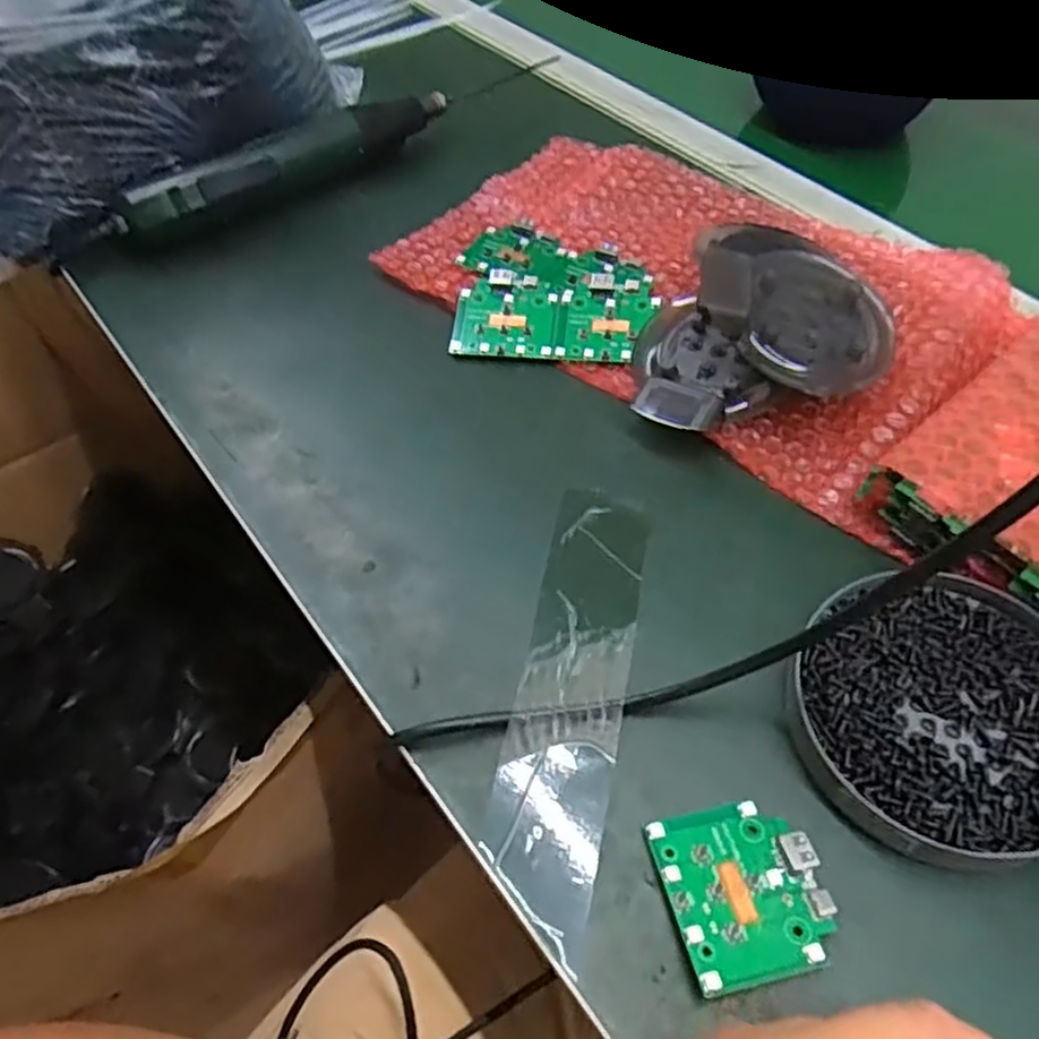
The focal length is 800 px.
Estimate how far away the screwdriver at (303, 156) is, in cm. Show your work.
Edges: (120, 228), (453, 99)
Actual span across the view ≈ 25.2 cm
Span in pixels = √((453 - 120)² + (228 - 99)²) = 357 px
Distance = focal length · actual span / span in pixels = 800 · 25.2 / 357 = 56.5 cm
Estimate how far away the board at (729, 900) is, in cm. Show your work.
Edges: (717, 807), (778, 981)
Actual span across the view ≈ 6.5 cm
Span in pixels = √((778 - 717)² + (981 - 807)²) = 184 px
Distance = focal length · actual span / span in pixels = 800 · 6.5 / 184 = 28.3 cm
